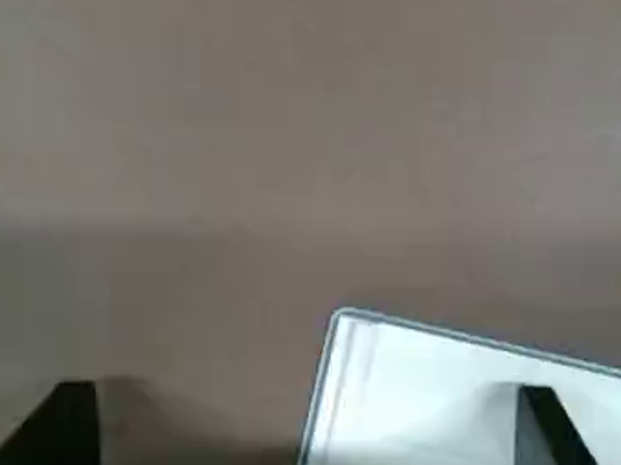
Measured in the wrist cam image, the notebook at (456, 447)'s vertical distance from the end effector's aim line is 0.5 cm down.
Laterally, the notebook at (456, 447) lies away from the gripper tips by 3.0 cm right.
